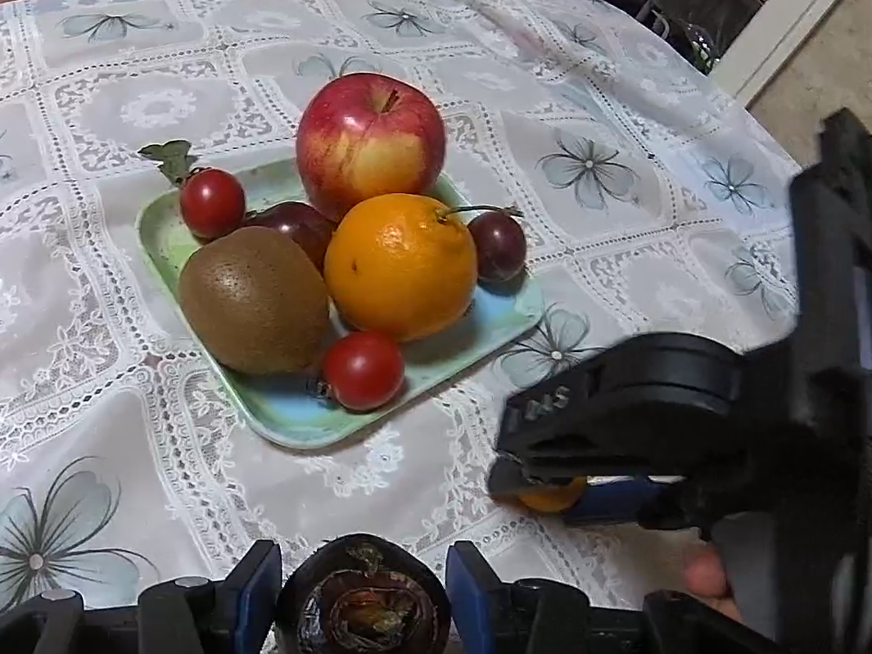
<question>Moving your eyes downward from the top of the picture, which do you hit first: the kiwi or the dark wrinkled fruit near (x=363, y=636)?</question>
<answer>the kiwi</answer>
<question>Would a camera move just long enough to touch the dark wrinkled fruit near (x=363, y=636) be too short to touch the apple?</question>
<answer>yes</answer>
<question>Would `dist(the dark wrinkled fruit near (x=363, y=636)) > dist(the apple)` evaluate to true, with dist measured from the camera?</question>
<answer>no</answer>
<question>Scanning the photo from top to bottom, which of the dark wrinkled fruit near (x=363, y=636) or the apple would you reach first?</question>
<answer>the apple</answer>
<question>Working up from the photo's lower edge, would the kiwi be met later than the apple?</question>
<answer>no</answer>
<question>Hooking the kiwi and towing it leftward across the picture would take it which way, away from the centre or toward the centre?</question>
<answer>away from the centre</answer>
